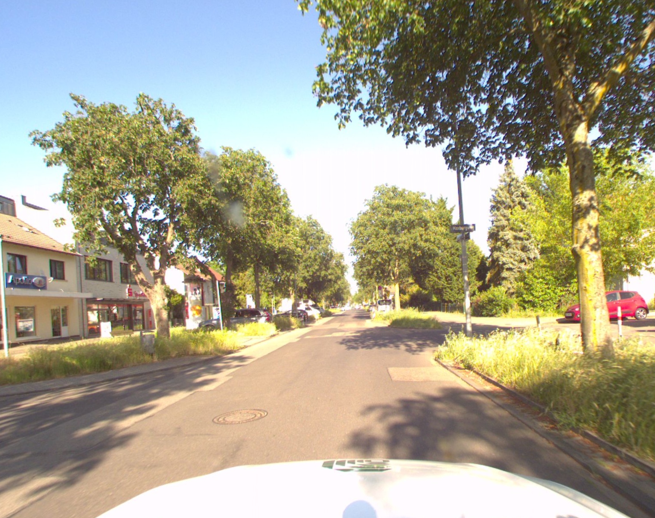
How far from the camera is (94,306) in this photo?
33.3 metres

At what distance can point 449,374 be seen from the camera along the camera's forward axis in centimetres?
847

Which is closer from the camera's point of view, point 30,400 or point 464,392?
point 464,392

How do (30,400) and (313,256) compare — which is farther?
(313,256)

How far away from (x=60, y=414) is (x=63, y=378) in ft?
17.0

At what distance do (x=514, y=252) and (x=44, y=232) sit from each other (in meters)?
41.2

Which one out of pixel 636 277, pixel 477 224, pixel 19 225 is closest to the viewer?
pixel 477 224

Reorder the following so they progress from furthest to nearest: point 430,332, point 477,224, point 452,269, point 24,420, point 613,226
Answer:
1. point 452,269
2. point 613,226
3. point 430,332
4. point 477,224
5. point 24,420

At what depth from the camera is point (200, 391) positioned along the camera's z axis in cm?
809

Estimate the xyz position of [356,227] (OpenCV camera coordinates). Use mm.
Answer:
(2679, -2592, 36659)

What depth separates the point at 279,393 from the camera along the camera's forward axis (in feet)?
23.8

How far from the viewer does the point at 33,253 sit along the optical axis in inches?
1081

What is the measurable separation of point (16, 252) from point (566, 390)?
1184 inches

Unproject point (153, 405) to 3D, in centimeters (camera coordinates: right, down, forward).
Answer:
(-292, 247, 701)

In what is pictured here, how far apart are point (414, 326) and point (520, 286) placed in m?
7.66

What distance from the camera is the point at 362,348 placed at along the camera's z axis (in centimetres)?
1387

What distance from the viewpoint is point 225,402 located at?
686 centimetres

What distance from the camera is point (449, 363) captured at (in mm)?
9643

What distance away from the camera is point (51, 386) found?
1032cm

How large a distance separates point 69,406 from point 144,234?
13471 millimetres

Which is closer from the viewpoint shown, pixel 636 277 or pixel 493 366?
pixel 493 366

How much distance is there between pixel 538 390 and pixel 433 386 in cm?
215

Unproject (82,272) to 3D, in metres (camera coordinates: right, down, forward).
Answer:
(-18.24, 1.11, 32.35)
